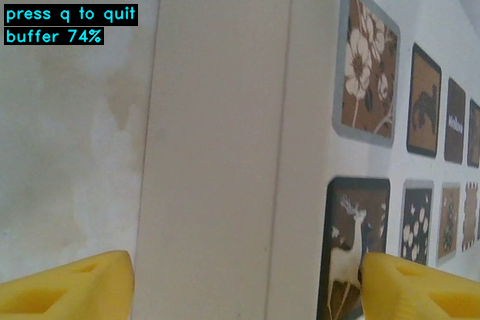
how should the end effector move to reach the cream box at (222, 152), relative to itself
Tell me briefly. The move is 0.7 cm to the left, 2.6 cm up and 2.0 cm forward.
